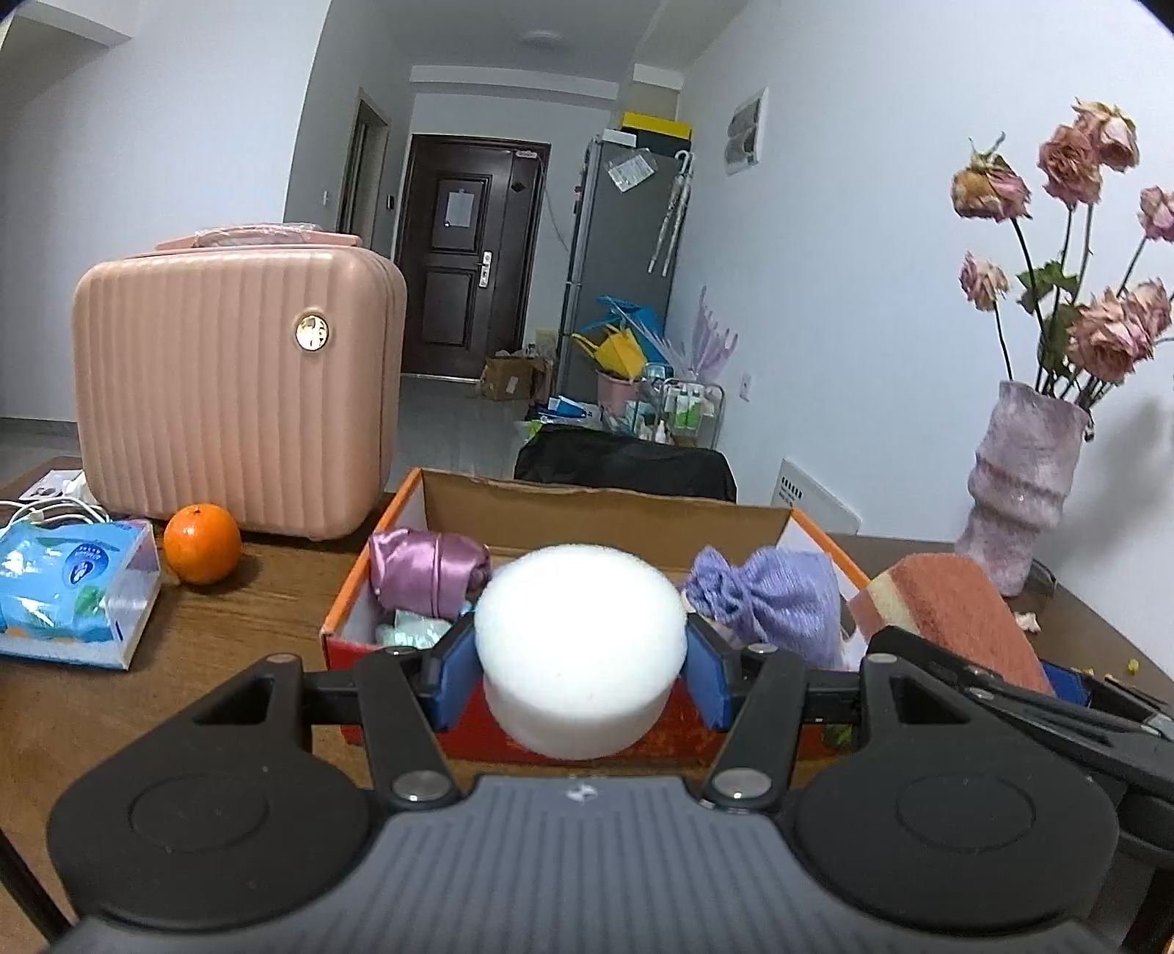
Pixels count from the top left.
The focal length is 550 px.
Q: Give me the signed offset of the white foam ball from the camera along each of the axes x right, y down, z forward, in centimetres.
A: (-0.1, 3.2, 12.4)
